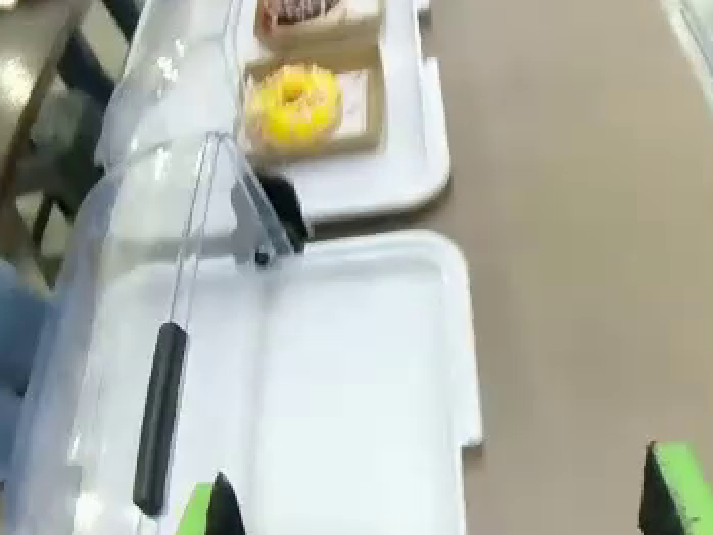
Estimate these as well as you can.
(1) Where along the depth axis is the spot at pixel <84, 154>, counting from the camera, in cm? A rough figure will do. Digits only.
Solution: 160
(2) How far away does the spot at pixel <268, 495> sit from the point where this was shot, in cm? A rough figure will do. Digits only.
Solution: 49
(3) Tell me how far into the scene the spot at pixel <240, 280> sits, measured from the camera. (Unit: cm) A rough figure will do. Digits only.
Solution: 60
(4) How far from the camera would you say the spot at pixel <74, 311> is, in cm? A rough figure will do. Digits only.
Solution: 42
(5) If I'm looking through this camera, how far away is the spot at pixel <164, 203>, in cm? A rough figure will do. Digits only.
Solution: 43
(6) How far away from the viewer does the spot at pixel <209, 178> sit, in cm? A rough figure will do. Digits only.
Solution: 43
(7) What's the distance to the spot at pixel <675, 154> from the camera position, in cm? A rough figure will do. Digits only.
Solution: 61
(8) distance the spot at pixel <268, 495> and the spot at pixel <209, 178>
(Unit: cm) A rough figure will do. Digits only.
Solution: 22
